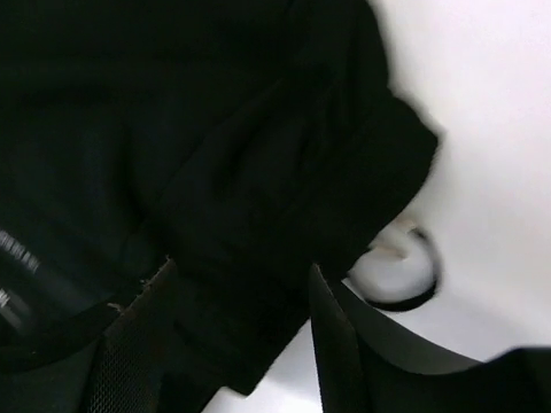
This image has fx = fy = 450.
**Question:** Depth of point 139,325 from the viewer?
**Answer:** 0.099 metres

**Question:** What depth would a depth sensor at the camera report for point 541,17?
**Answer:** 0.213 metres

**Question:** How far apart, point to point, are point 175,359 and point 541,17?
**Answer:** 0.235 metres

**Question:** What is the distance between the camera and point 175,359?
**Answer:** 0.197 metres

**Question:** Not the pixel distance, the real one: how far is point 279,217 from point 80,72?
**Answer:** 0.118 metres

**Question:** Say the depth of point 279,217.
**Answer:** 0.191 metres

